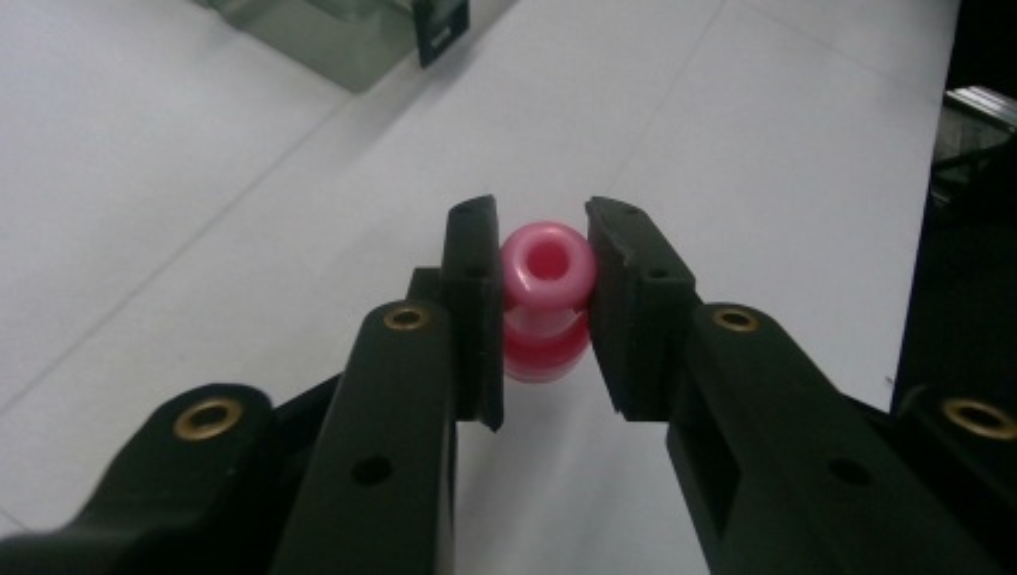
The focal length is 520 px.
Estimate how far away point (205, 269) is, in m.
0.14
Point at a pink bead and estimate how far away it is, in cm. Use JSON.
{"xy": [548, 264], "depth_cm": 10.9}
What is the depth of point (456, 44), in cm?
19.7
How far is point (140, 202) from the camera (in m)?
0.15
